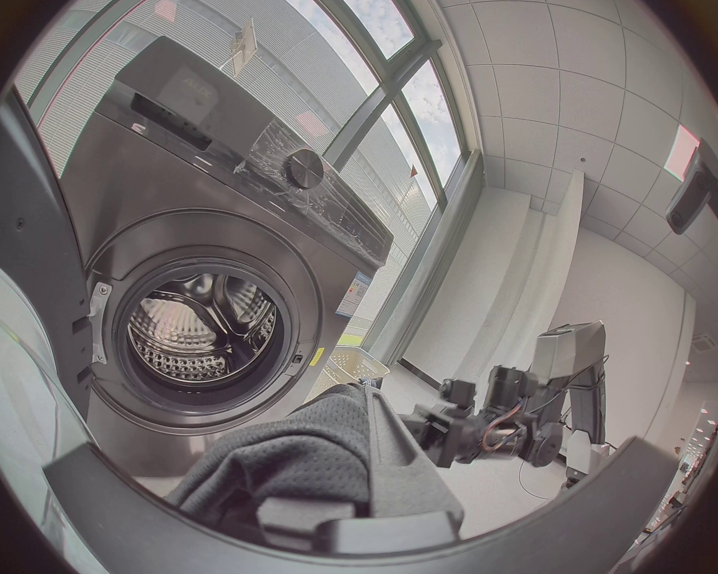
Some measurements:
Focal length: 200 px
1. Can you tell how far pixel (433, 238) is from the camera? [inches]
roughly 78.4 in
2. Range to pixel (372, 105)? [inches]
roughly 37.7 in
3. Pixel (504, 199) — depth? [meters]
roughly 2.263 m
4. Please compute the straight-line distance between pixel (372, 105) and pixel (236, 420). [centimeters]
roughly 159.1 cm
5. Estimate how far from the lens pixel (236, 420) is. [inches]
roughly 14.1 in
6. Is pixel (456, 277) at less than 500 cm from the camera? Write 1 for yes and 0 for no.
1
